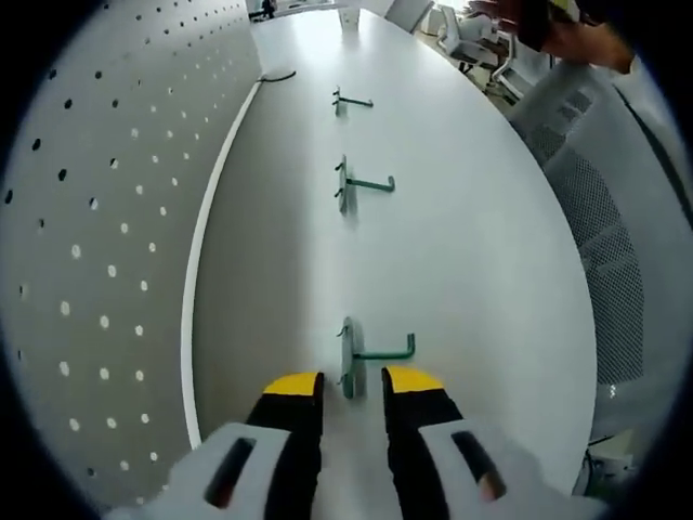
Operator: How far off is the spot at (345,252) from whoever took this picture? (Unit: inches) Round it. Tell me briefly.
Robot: Relative to the camera, the spot at (345,252) sits at a depth of 6 inches.
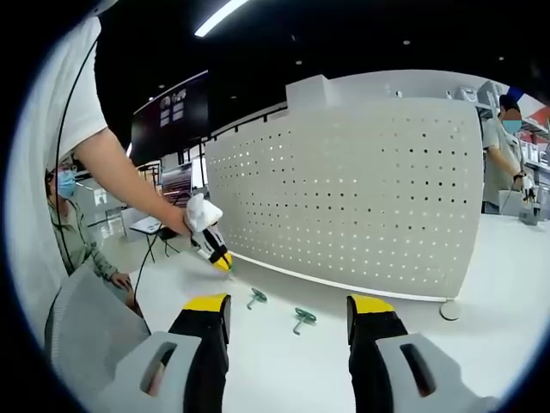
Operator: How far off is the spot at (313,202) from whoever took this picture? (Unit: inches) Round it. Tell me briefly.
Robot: Relative to the camera, the spot at (313,202) sits at a depth of 14 inches.
